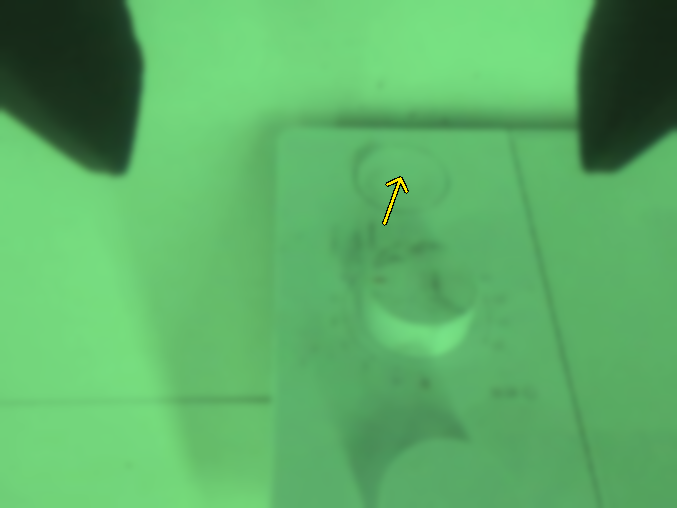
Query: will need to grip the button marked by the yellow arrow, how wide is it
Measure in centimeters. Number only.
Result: 4
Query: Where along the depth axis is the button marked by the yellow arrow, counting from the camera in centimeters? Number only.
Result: 29
